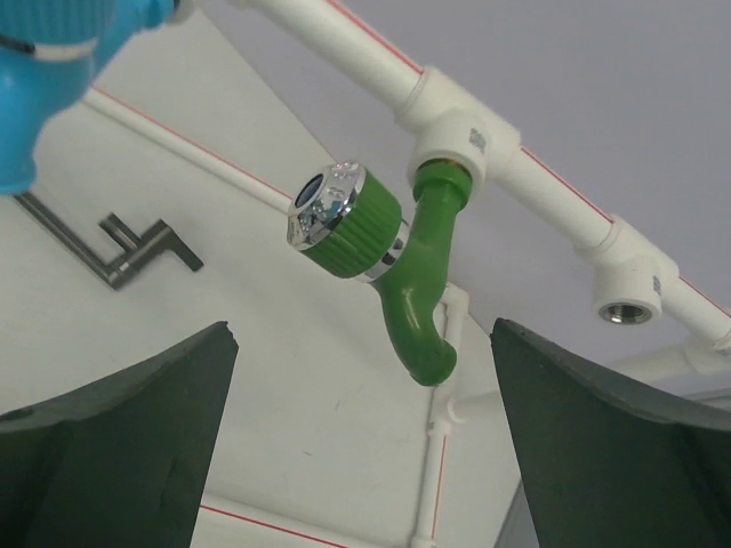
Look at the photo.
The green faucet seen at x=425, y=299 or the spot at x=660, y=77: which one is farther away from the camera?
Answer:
The spot at x=660, y=77
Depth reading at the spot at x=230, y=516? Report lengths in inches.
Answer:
Approximately 17.9 inches
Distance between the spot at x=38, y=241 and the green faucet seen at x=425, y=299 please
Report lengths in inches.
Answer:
Approximately 17.9 inches
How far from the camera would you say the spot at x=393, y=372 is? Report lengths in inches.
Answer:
Approximately 25.0 inches
